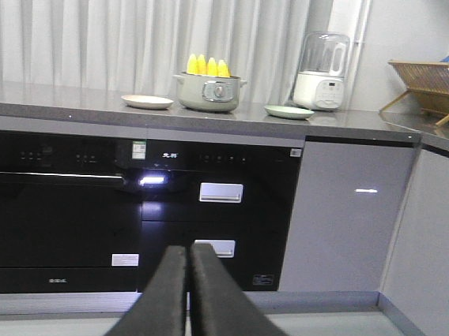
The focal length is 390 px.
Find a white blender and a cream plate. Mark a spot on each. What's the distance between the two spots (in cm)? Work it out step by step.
White blender: pixel (320, 72), depth ~ 189.1 cm
Cream plate: pixel (148, 101), depth ~ 151.7 cm
Difference in the image plane ~ 81.9 cm
Depth difference = 189.1 - 151.7 = 37.4 cm
Total distance = sqrt(difference in the image plane**2 + depth difference**2) = sqrt(81.9**2 + 37.4**2) = 90.0 cm
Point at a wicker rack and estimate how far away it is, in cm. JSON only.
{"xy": [424, 83], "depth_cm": 195.5}
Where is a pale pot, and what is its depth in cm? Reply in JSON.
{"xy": [210, 92], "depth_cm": 143.7}
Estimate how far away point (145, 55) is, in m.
1.84
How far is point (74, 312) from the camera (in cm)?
152.1
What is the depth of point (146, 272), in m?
1.50
